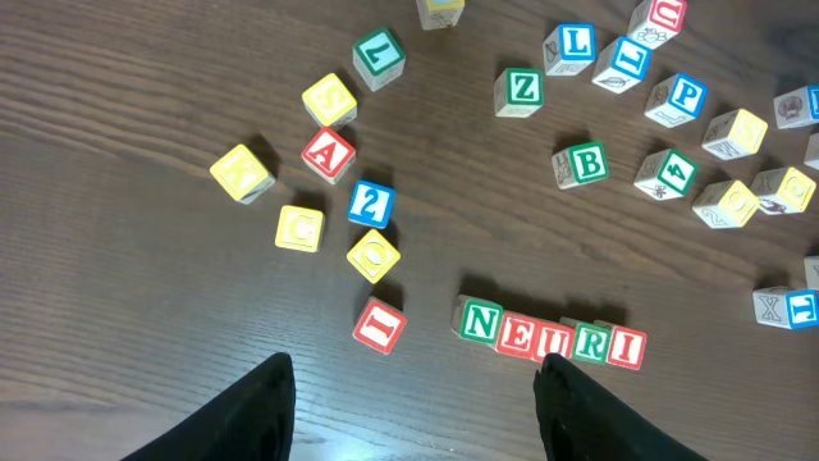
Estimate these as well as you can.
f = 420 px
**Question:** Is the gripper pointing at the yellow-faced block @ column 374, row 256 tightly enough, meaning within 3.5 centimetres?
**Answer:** no

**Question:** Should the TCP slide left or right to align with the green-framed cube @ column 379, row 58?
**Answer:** left

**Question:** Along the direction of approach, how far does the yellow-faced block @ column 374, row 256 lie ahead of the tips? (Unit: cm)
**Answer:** 19.5 centimetres

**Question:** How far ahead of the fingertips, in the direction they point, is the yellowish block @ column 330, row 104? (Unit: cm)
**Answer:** 24.5 centimetres

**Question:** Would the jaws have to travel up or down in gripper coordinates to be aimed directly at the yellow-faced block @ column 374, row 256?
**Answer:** down

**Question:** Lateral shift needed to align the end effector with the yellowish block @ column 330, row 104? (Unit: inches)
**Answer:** 2.4 inches to the left

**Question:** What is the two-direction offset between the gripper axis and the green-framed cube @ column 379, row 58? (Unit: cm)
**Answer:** 2.5 centimetres to the left, 5.2 centimetres up

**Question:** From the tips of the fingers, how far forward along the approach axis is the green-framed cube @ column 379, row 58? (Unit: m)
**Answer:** 0.266 metres

